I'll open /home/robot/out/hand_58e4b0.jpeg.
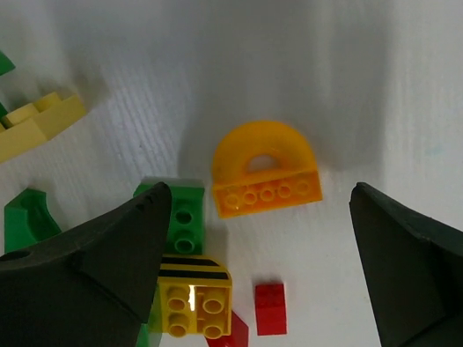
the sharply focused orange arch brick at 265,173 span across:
5 cm
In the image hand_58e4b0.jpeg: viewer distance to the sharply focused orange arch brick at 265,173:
16 cm
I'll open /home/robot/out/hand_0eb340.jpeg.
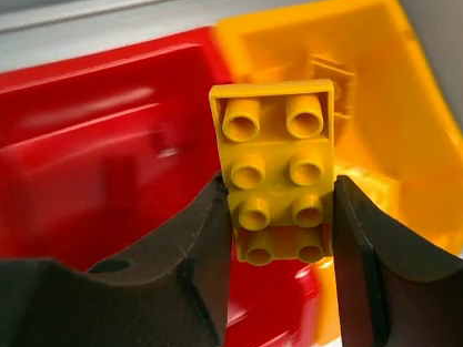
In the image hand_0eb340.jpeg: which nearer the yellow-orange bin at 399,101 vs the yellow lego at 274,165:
The yellow lego
